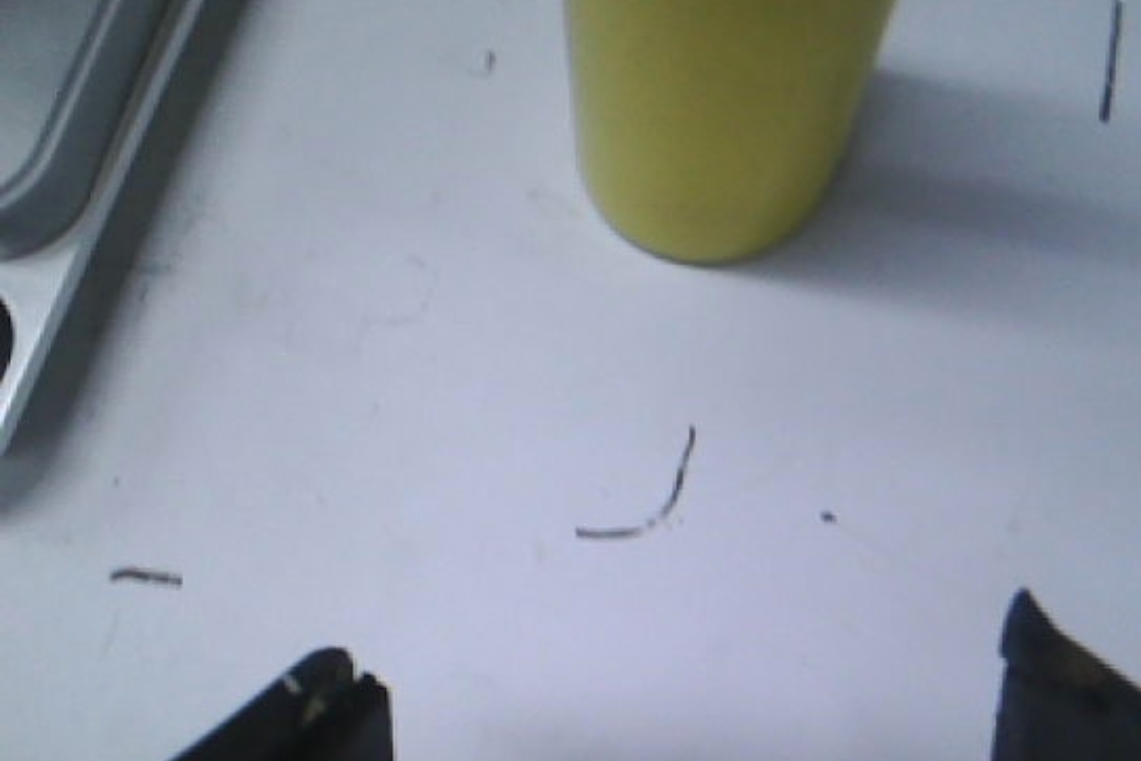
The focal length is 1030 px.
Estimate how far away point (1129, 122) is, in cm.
26.6
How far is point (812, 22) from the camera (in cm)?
17.0
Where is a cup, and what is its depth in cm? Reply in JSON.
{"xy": [721, 66], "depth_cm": 17.9}
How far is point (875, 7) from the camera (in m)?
0.18
